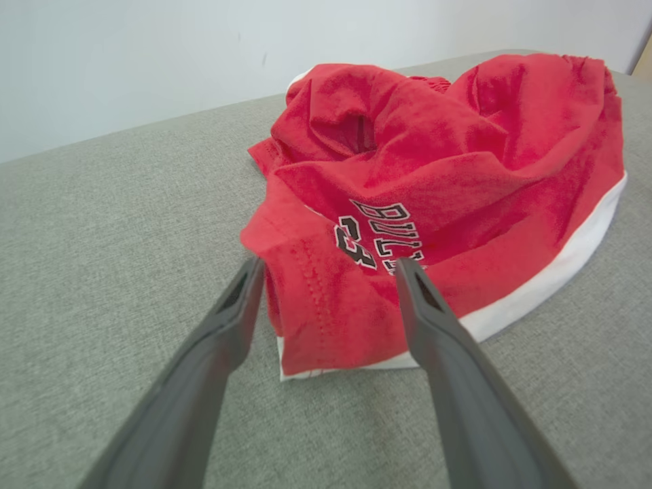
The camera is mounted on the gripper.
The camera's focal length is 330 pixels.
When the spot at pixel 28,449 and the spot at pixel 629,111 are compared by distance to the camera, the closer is the spot at pixel 28,449.
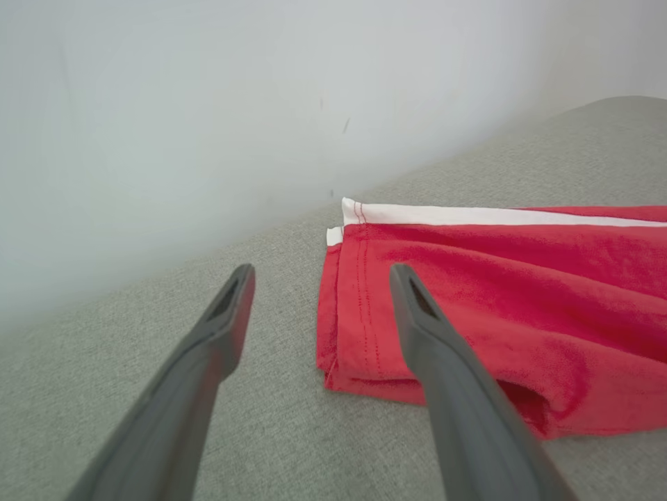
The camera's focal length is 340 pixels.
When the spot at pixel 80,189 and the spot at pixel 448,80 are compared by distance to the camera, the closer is the spot at pixel 80,189.
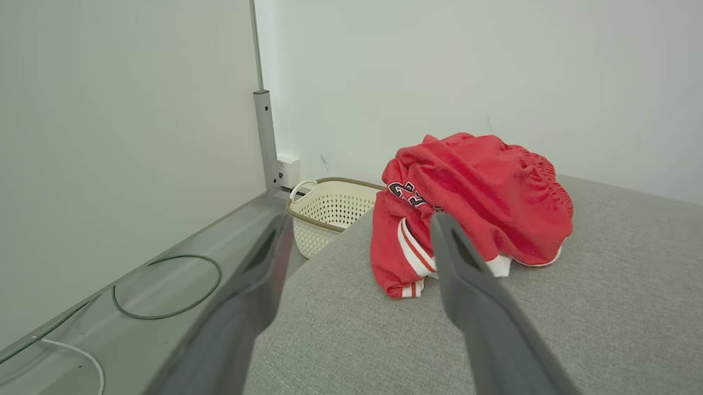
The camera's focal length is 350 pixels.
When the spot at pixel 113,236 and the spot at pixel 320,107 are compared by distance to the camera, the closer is the spot at pixel 113,236.
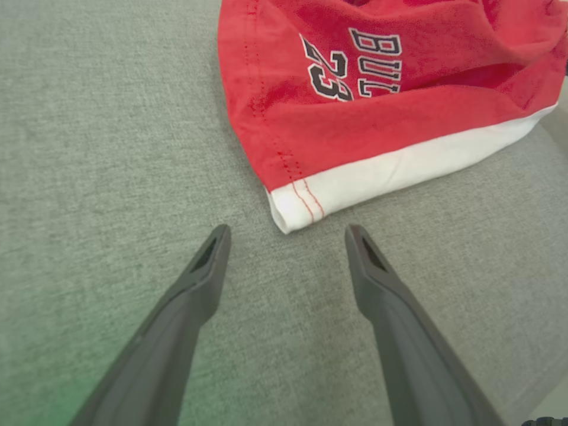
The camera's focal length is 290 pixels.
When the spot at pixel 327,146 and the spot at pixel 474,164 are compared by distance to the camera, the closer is the spot at pixel 327,146.
